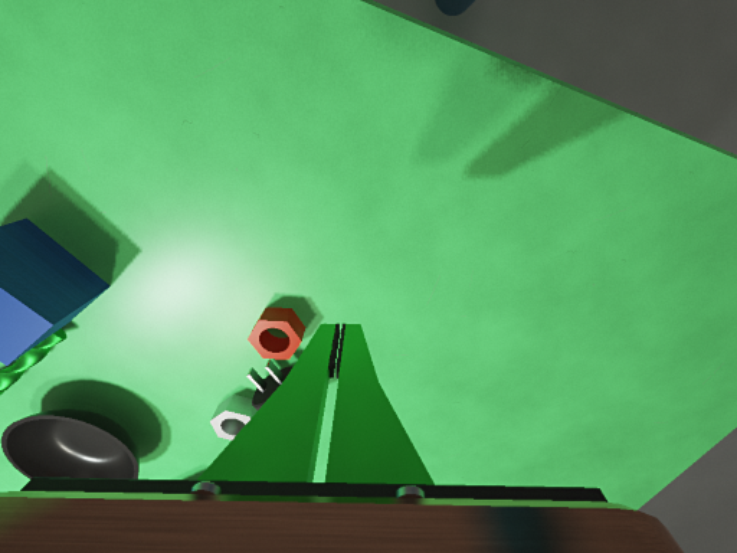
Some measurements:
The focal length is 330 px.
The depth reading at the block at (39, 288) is 14.8 cm.
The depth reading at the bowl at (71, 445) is 22.9 cm.
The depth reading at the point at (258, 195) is 15.7 cm.
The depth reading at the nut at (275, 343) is 18.9 cm.
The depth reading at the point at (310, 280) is 17.7 cm.
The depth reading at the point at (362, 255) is 17.1 cm.
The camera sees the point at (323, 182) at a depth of 15.4 cm.
